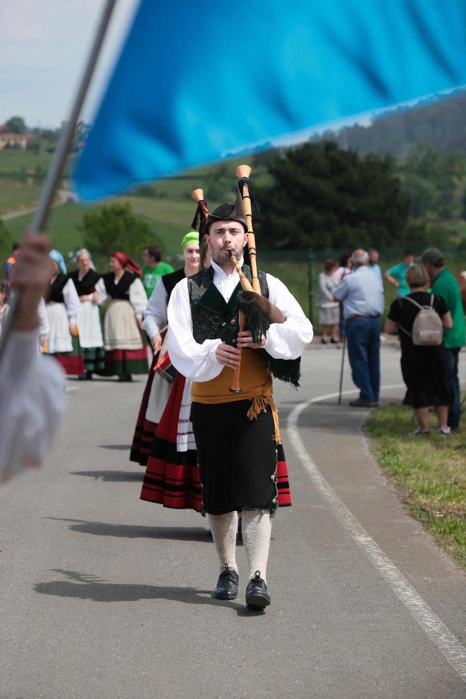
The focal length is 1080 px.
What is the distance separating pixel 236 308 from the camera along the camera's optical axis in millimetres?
5266

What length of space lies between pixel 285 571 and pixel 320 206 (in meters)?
71.2

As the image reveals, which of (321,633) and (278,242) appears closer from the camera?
(321,633)

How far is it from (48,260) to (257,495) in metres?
2.98

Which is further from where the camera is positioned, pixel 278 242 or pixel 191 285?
pixel 278 242

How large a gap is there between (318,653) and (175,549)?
201 centimetres

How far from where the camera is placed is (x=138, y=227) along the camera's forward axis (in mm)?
44688

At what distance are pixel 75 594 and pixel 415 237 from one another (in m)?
76.4

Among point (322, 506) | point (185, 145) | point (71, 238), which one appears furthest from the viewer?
point (71, 238)

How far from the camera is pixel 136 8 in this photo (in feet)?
7.40

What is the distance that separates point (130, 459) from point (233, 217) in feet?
11.1

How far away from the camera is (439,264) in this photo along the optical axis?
10.9m

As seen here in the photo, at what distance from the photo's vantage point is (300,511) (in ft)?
24.6

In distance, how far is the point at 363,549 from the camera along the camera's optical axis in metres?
6.40

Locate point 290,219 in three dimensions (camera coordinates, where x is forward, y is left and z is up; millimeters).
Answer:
(74562, -3991, 8987)

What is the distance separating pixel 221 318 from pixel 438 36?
298cm

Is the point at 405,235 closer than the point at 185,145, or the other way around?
the point at 185,145

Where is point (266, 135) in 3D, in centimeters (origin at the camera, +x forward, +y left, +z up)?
(244, -8, 49)

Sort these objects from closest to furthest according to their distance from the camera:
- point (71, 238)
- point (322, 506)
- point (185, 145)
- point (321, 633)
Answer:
1. point (185, 145)
2. point (321, 633)
3. point (322, 506)
4. point (71, 238)

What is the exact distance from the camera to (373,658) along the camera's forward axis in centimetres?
449

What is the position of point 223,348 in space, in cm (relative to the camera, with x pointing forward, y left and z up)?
(501, 4, 0)

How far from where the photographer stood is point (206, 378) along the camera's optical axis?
203 inches

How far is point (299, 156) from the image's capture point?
249 ft
